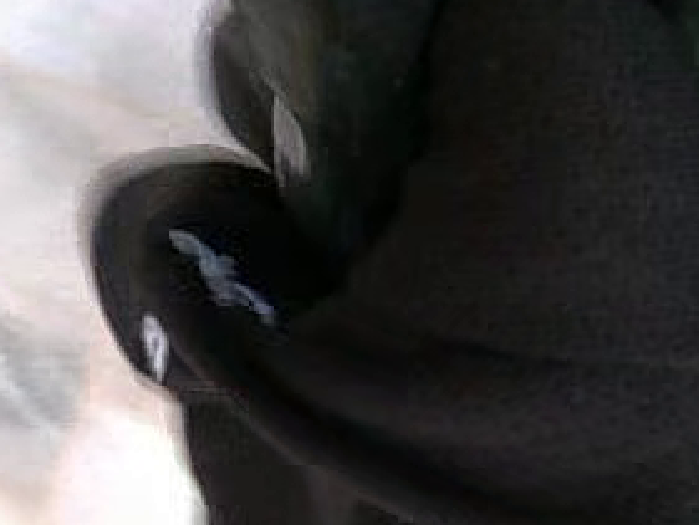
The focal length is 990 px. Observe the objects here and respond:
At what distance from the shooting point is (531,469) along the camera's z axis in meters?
0.059

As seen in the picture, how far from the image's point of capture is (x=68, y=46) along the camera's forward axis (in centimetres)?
80.6

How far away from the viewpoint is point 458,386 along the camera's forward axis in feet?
0.199

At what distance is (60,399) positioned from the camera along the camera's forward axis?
87.2 cm

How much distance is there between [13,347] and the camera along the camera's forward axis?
2.810 ft

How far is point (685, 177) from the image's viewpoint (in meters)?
0.056

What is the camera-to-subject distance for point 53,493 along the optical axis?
0.891m

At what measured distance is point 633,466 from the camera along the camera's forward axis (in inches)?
2.24
